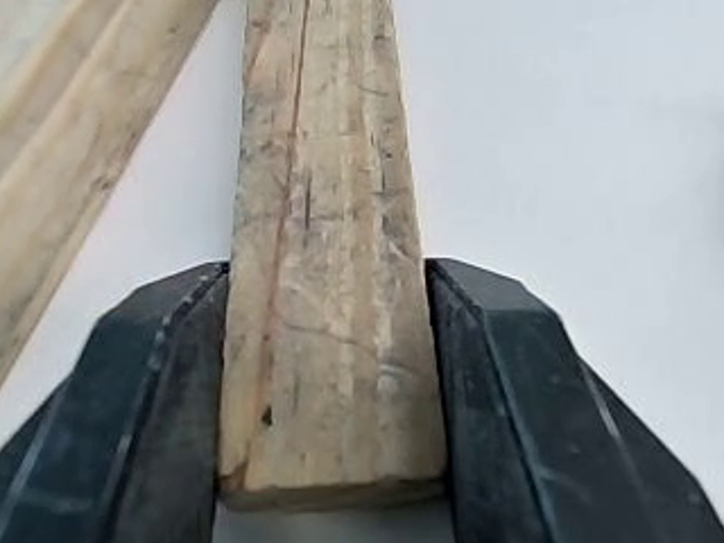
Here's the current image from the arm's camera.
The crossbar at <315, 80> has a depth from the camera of 4.7 in.
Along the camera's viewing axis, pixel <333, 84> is 4.7 in out.
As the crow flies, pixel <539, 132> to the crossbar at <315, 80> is 1.6 in.
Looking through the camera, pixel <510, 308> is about 2.9 in away.
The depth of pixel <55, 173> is 4.4 in.
